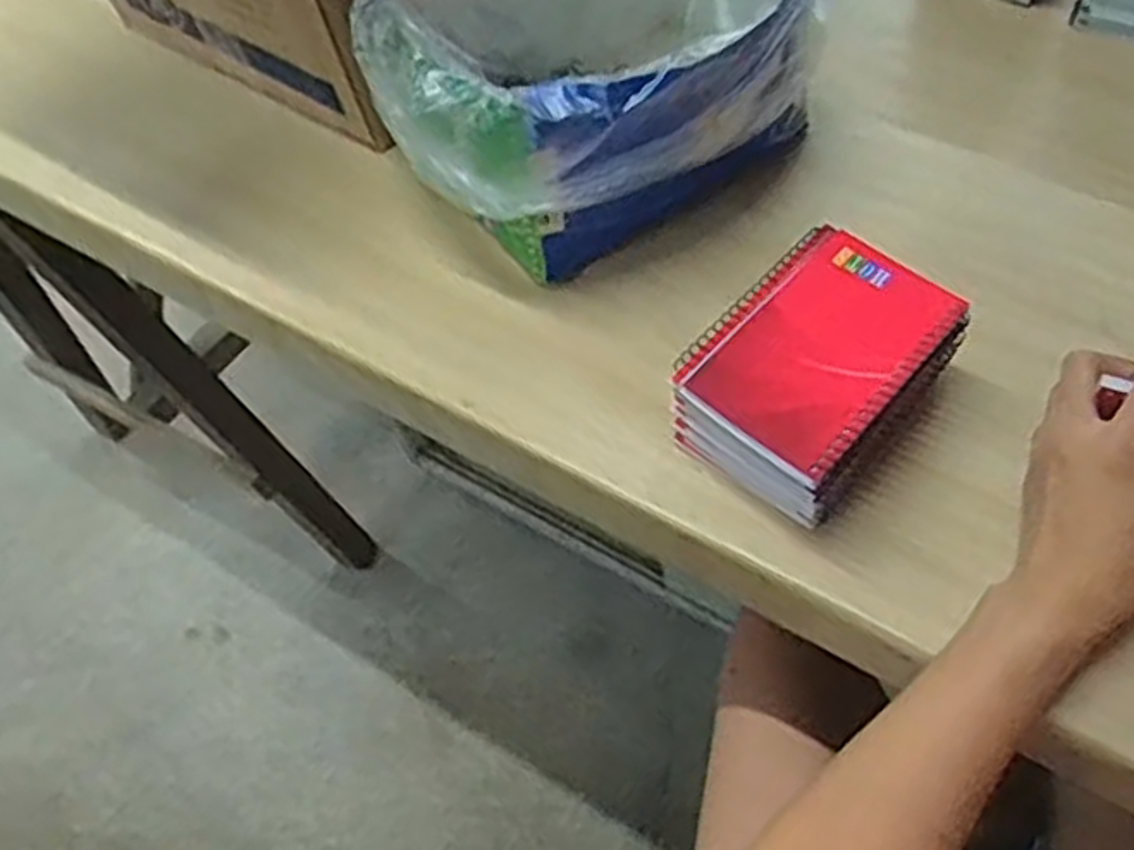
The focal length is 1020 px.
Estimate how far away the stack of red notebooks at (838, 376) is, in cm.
53.8
